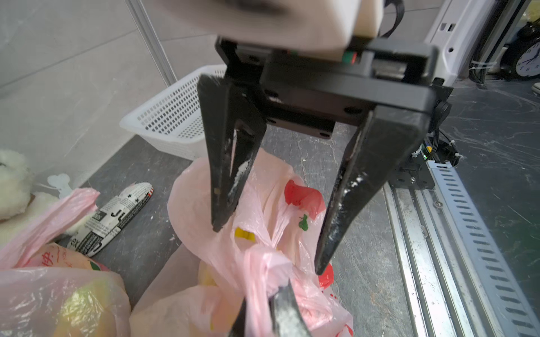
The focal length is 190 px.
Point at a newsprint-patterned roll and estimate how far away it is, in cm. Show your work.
Position in the image: (114, 216)
Opposite edges: (101, 207), (122, 229)
Span in pixels = sqrt((122 - 101)^2 + (229 - 207)^2) = 30 px
Actual span: about 5.8 cm
Distance = focal length * actual span / span in pixels = 190 * 5.8 / 30 = 36.7 cm
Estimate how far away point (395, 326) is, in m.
0.228
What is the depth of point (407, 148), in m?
0.071
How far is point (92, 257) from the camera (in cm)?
34.2
